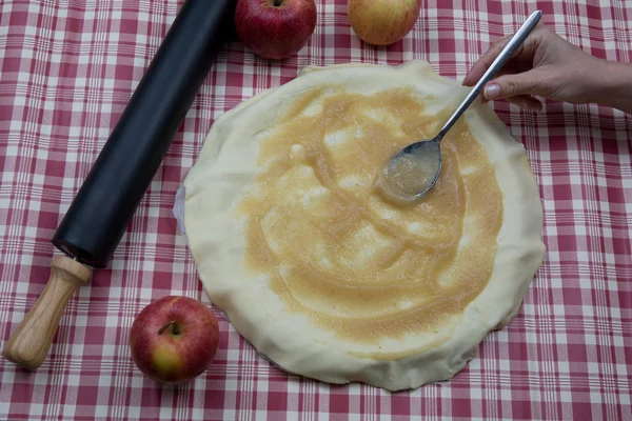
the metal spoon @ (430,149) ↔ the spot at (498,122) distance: 0.076 metres
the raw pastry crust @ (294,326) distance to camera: 0.810 metres
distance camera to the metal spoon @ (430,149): 0.855 metres
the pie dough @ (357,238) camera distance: 0.837 metres
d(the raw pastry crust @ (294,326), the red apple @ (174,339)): 0.101 metres
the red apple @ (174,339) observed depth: 0.776 metres
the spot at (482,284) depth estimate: 0.830 metres
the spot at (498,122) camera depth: 0.883 metres
